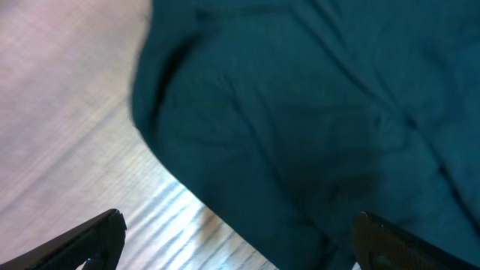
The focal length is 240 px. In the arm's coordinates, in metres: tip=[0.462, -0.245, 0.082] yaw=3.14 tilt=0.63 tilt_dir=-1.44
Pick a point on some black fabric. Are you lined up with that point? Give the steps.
Black fabric: pixel (305, 98)
Where the gripper would land if lowered straight down: (249, 204)
Offset right in the image ~ 0.044 m
Offset up in the image ~ 0.080 m
Image right, in the arm's axes = (cos(yaw), sin(yaw)) = (cos(3.14), sin(3.14)) = (-1.000, 0.002)
Image up, in the arm's axes = (-sin(yaw), cos(yaw)) = (-0.002, -1.000)
Move = offset right * image right + offset up * image up = 0.044 * (-1.000, 0.002) + 0.080 * (-0.002, -1.000) = (-0.044, -0.080) m
New position = tip + move = (0.462, -0.245) + (-0.044, -0.080) = (0.418, -0.325) m
Distance to move = sqrt((-0.044)**2 + (-0.080)**2) = 0.091 m
Lined up (within 0.02 m)? 0.091 >= 0.02, so no
